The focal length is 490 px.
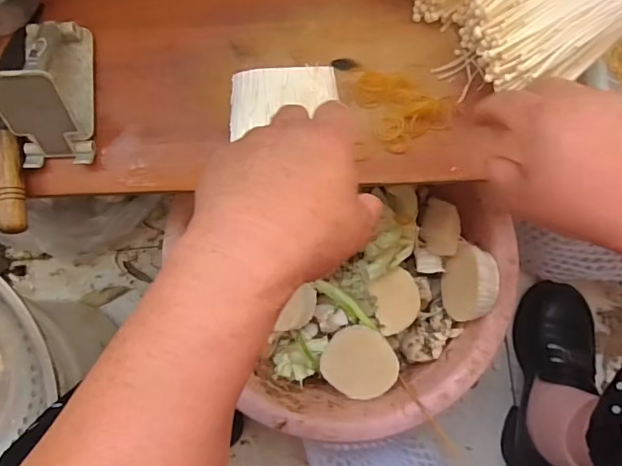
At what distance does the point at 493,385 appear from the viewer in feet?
2.377

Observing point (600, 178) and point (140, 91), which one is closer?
point (600, 178)

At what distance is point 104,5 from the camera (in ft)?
1.539

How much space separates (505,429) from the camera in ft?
2.304

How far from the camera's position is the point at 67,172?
1.528 feet

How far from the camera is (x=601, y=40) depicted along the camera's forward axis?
39.3cm

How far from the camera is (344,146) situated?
0.252 meters

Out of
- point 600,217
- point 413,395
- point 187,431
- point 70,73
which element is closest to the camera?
point 187,431

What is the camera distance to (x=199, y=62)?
470 mm

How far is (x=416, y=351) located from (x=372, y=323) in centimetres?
5.9

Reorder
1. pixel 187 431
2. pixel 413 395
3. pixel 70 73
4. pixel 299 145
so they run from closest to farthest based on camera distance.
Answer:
pixel 187 431 → pixel 299 145 → pixel 70 73 → pixel 413 395

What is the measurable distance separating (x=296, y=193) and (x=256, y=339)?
67 millimetres

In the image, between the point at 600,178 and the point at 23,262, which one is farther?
the point at 23,262

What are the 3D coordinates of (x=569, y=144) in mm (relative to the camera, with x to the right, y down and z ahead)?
(138, -47, 275)

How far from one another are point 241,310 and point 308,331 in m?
0.434

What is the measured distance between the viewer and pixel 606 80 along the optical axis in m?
0.438

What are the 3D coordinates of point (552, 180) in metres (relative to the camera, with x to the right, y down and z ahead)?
(0.133, -0.029, 0.284)

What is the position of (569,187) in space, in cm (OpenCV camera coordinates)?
(13.8, -2.4, 27.6)

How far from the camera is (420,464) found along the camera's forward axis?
62.7 cm

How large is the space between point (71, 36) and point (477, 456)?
72.5 centimetres

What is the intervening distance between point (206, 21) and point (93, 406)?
0.395 m

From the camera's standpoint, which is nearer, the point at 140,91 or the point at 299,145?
the point at 299,145

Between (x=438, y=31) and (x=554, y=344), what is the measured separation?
433mm
